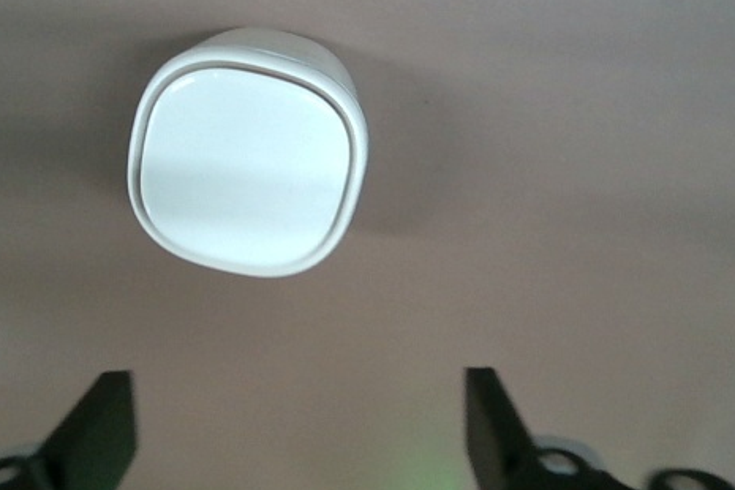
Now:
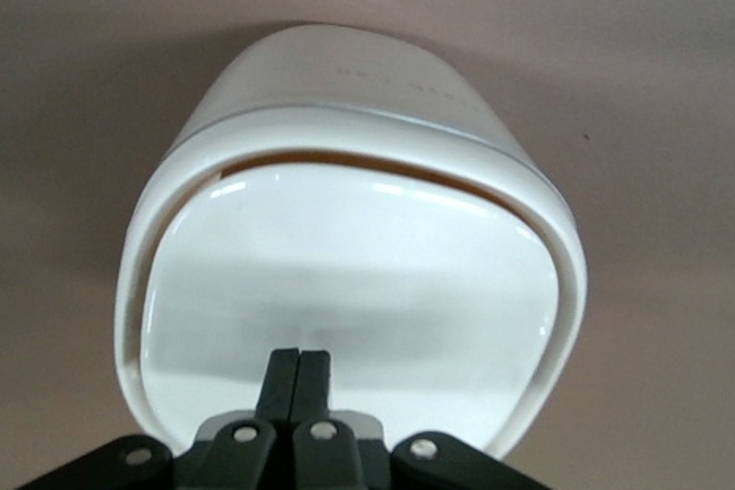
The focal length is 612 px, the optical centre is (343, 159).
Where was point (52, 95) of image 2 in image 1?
[96, 65]
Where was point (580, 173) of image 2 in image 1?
[425, 119]
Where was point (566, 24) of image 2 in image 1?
[405, 23]
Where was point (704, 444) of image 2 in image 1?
[541, 331]
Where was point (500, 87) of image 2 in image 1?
[369, 62]
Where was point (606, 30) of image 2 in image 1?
[429, 27]
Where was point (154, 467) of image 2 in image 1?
on the gripper
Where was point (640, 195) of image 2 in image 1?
[466, 135]
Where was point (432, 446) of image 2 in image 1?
on the gripper
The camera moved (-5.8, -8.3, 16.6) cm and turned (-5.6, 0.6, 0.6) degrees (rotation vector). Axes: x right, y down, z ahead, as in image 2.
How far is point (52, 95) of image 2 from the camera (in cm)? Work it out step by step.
Match in image 1: (96, 65)
Lens distortion: small
Without the rotation = (96, 65) rotated by (5.6, -0.6, -0.6) degrees = (82, 5)
Parallax in y = 5 − 95 = -90 px
Pixels from centre = 5 − 159 = -154 px
Depth = (focal length × move down − pixels from centre × move ahead) ÷ parallax = (612 × (-8.3) − (-154) × 16.6) ÷ (-90) = (-5079.6 − (-2556.4)) ÷ (-90) = -2523.2 ÷ (-90) = 28.0 cm
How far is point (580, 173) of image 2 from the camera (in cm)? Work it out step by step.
Match in image 1: (425, 119)
Lens distortion: small
Without the rotation = (425, 119) rotated by (5.6, -0.6, -0.6) degrees = (419, 58)
Parallax in x = 419 − 580 = -161 px
Pixels from centre = 419 − 343 = 76 px
Depth = (focal length × move right − pixels from centre × move ahead) ÷ parallax = (612 × (-5.8) − 76 × 16.6) ÷ (-161) = (-3549.6 − 1261.6) ÷ (-161) = -4811.2 ÷ (-161) = 29.9 cm
